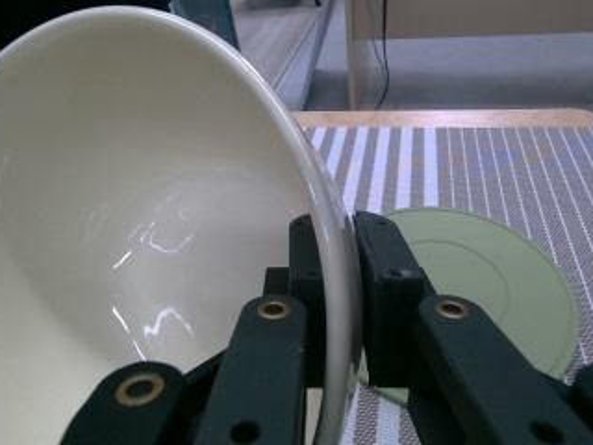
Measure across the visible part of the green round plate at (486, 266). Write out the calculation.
Physical span ≈ 13.7 cm
Opposite edges: (411, 210), (577, 338)
Span in the image = sqrt((577 - 411)^2 + (338 - 210)^2) = 210 px
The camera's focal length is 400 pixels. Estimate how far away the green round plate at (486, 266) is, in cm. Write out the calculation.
Distance = focal length * physical span / span in the image = 400 * 13.7 / 210 = 26.1 cm
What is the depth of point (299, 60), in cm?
218.7
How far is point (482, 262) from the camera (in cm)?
27.3
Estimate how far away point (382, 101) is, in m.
1.756
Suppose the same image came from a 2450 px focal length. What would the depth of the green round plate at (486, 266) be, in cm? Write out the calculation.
Distance = focal length * physical span / span in the image = 2450 * 13.7 / 210 = 159.8 cm
